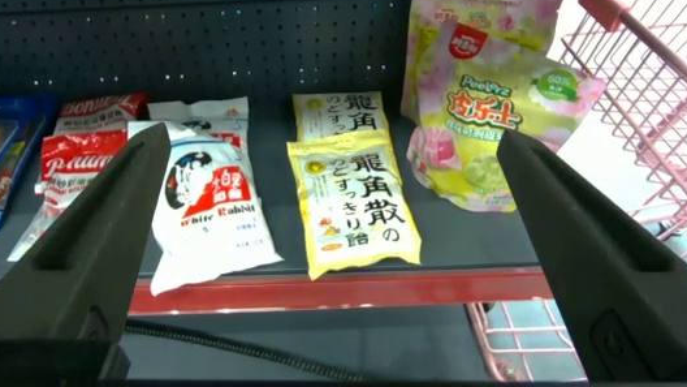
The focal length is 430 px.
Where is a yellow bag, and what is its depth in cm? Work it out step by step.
Position in the image: (359, 224)
Edge pixels: (301, 212), (401, 195)
Size in pixels = √((401 - 301)² + (212 - 195)²) = 101 px
Real size ≈ 10.4 cm
Distance = focal length · real size / size in pixels = 430 · 10.4 / 101 = 44.3 cm
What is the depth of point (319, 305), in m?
0.404
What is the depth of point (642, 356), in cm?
7.3
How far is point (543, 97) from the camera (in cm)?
35.9
